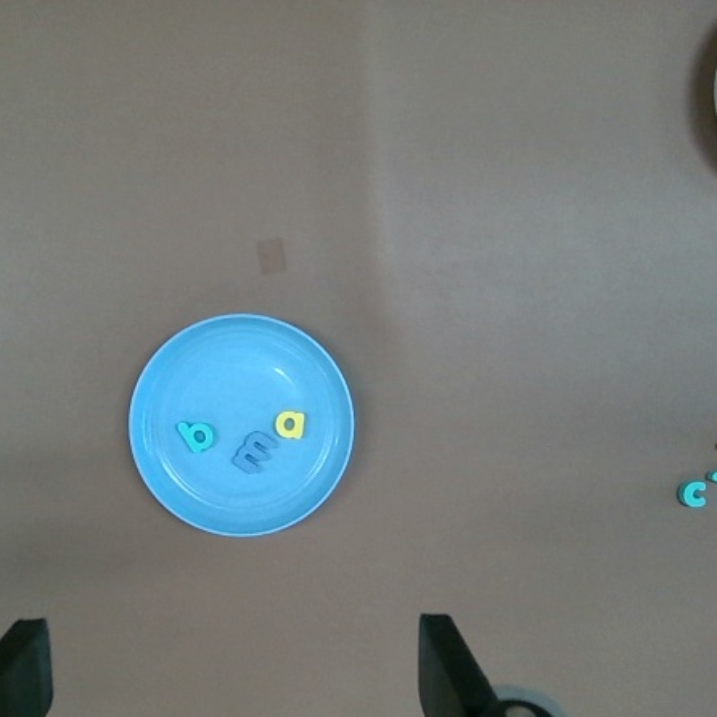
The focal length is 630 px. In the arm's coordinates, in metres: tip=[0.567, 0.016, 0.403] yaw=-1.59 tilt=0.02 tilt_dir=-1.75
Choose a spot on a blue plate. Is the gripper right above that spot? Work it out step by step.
Blue plate: at (241, 413)
Where the gripper would land: (256, 420)
Offset right in the picture: about -0.013 m
Offset up in the picture: about 0.007 m
Picture right, in the arm's axes = (cos(yaw), sin(yaw)) = (cos(-1.59), sin(-1.59)) = (-0.019, -1.000)
Picture up, in the arm's axes = (-sin(yaw), cos(yaw)) = (1.000, -0.019)
Move = offset right * picture right + offset up * picture up = -0.013 * (-0.019, -1.000) + 0.007 * (1.000, -0.019) = (0.007, 0.013) m
New position = tip + move = (0.567, 0.016) + (0.007, 0.013) = (0.574, 0.029) m
Length of the move = sqrt(0.007^2 + 0.013^2) = 0.015 m
Lined up (within 0.02 m)? 0.015 < 0.02, so yes
